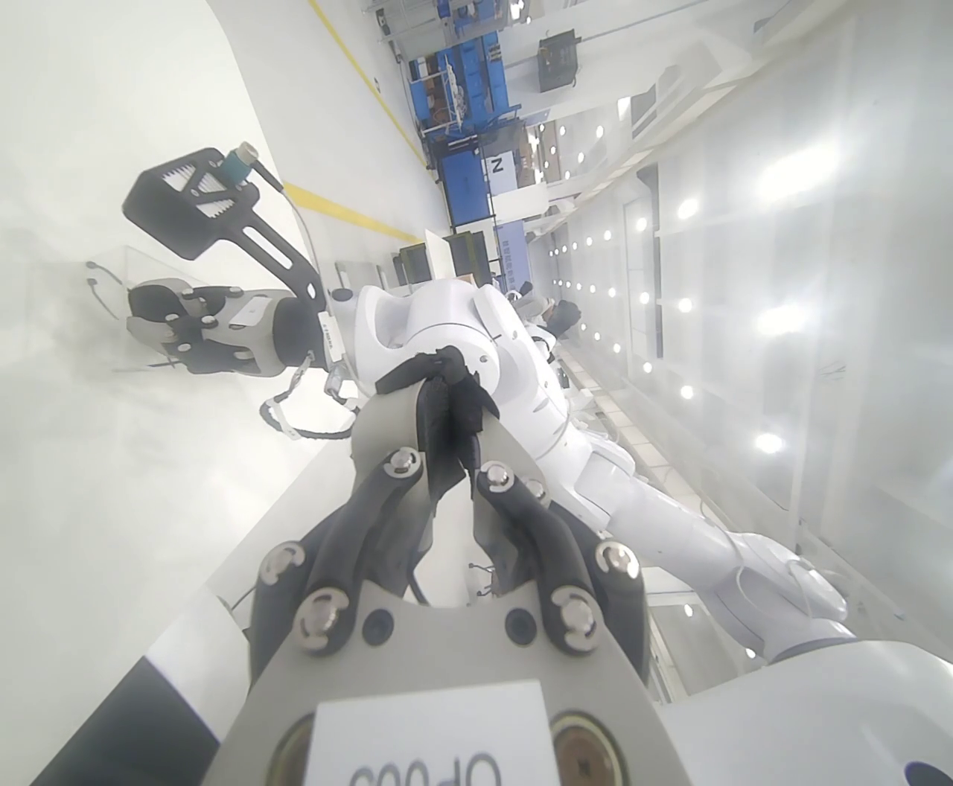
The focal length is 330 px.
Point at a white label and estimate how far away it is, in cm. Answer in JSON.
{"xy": [424, 732], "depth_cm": 4.8}
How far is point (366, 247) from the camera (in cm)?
243.5
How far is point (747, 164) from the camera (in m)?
3.81
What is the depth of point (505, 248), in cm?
577.7
